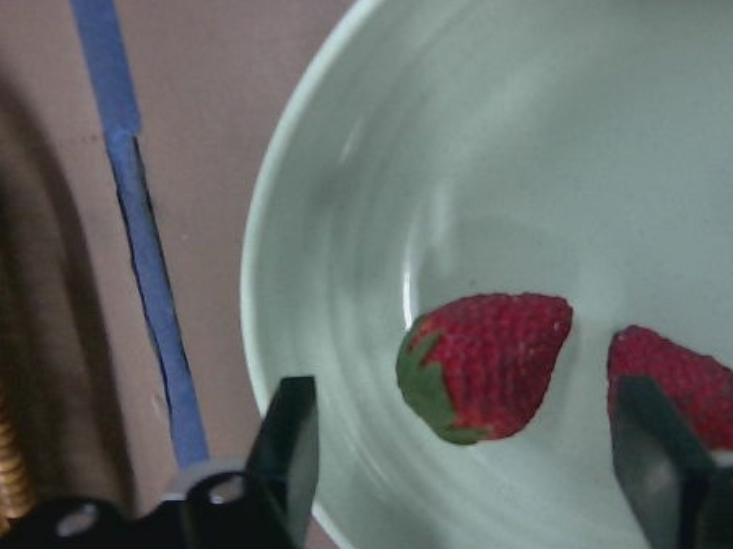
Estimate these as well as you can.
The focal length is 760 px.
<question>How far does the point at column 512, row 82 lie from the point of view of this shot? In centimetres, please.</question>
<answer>14.7</answer>
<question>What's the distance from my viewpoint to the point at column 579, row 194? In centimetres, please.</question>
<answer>15.6</answer>
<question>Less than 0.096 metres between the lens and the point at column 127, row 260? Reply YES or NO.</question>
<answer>NO</answer>
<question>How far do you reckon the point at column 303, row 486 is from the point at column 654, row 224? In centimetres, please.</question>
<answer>8.8</answer>
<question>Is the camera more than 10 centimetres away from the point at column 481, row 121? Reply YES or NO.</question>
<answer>YES</answer>
